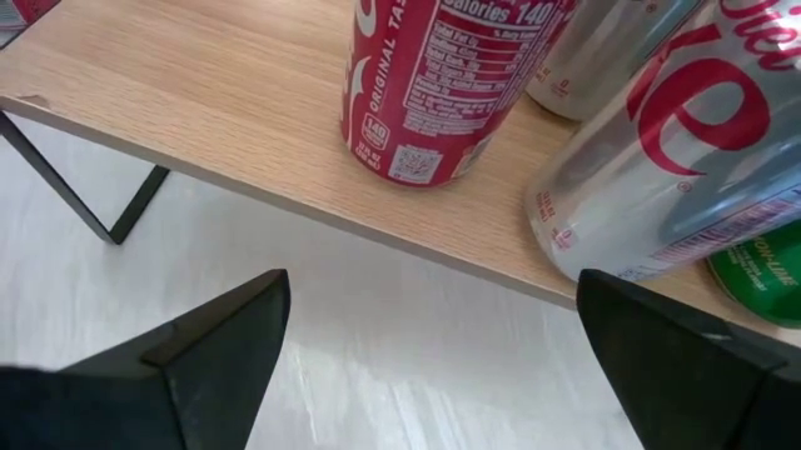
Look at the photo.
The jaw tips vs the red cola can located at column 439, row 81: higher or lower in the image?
Lower
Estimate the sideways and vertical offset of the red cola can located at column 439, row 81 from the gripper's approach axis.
Right by 2 mm; up by 53 mm
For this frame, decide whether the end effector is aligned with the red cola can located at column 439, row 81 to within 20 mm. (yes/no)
No
